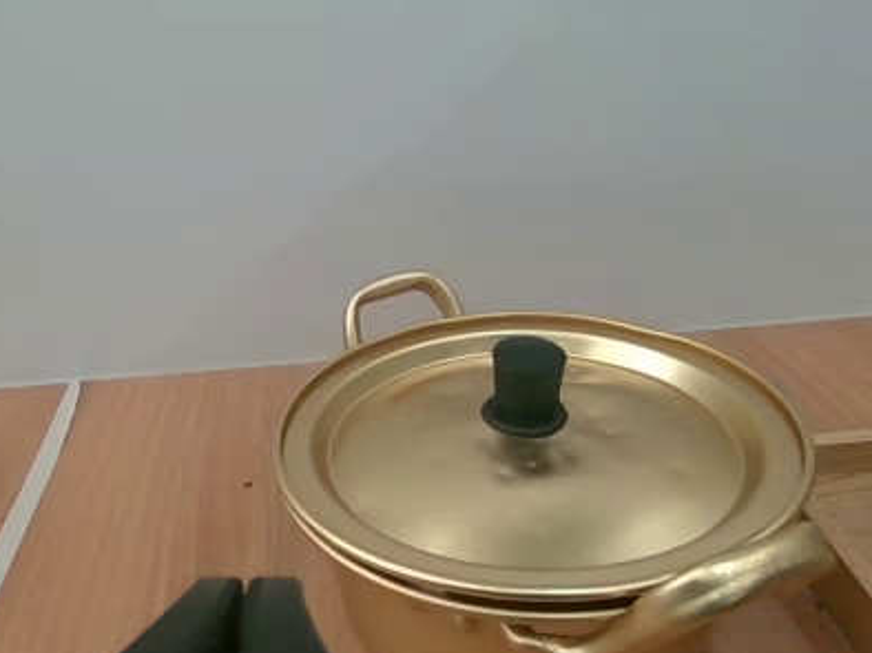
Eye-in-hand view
Operator: Ignore everything else; how wide is the black knob in centimeters?
Robot: 2.1 centimeters
Operator: Along its longest axis, how long is the black knob in centimeters?
Robot: 3.1 centimeters
Operator: Which is closer: the black knob, the pot?
Robot: the pot
Operator: Give an estimate of the distance between the black knob located at (523, 388) and the pot located at (545, 627). I need it in centimeters.
Robot: 7.9 centimeters
